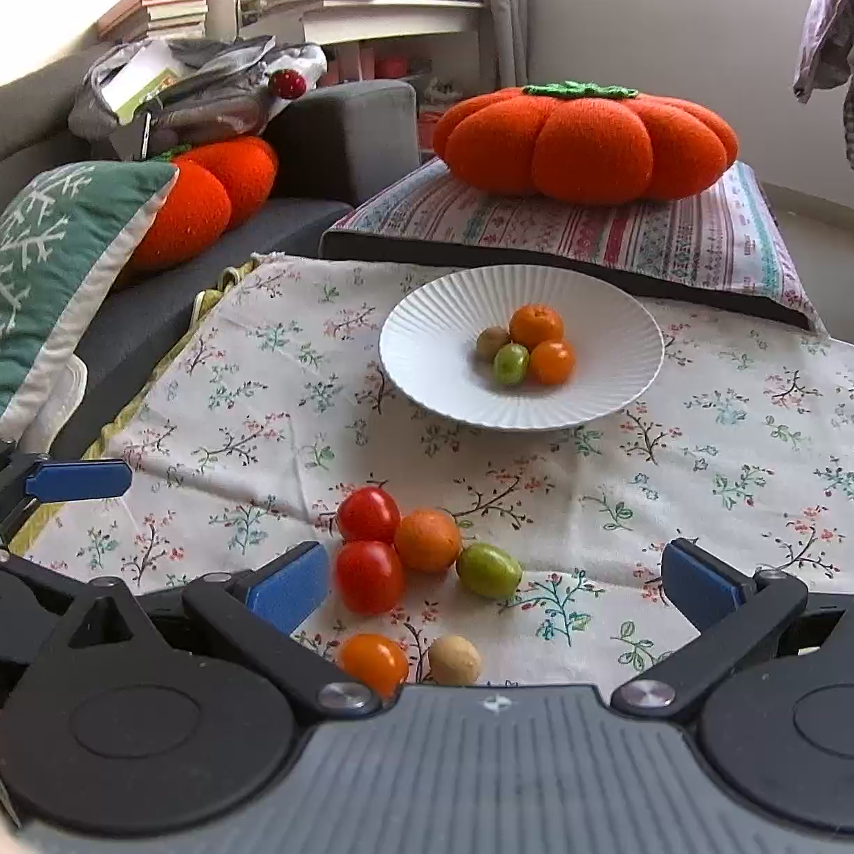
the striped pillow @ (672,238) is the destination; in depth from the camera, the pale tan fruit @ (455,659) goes farther
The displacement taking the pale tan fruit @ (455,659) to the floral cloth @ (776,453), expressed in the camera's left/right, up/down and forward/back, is 23 cm to the right, 9 cm up and 11 cm forward.
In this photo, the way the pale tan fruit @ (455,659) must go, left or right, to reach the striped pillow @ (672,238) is right.
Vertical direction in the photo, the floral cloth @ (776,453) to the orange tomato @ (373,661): down.
